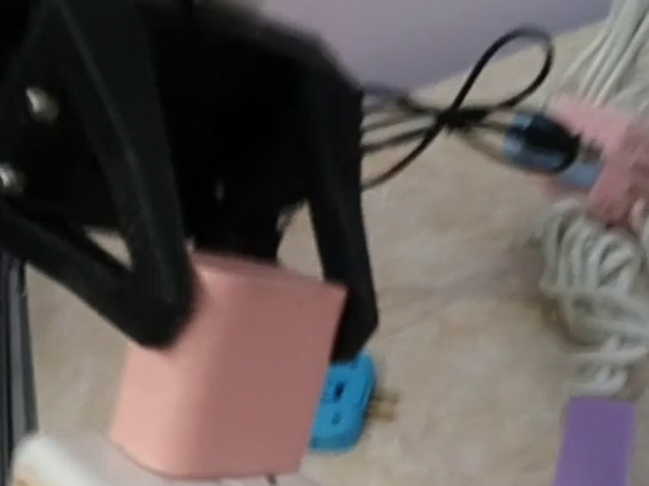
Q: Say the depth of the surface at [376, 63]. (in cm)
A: 76.6 centimeters
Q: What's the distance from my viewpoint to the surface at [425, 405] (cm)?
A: 47.0 centimeters
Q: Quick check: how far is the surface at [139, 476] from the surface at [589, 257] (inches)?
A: 14.2 inches
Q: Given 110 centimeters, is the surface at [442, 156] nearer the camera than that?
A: Yep
